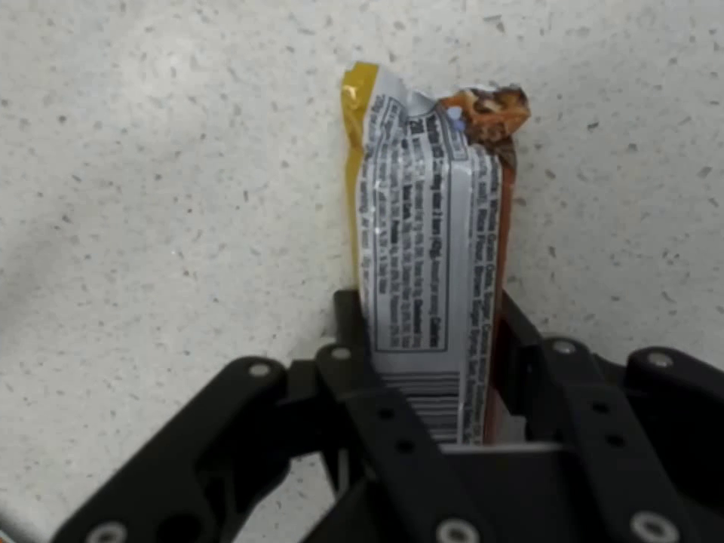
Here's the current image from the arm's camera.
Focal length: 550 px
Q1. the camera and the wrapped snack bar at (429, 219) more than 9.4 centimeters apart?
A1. yes

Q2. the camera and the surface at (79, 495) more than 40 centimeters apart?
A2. no

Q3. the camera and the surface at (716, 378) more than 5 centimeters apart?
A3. yes

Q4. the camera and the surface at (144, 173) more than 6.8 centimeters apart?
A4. yes

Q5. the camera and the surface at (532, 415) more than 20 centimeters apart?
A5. no

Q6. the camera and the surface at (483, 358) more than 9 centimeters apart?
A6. yes

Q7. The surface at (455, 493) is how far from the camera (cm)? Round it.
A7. 8 centimeters

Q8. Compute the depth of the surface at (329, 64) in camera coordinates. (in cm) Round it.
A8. 15 centimeters

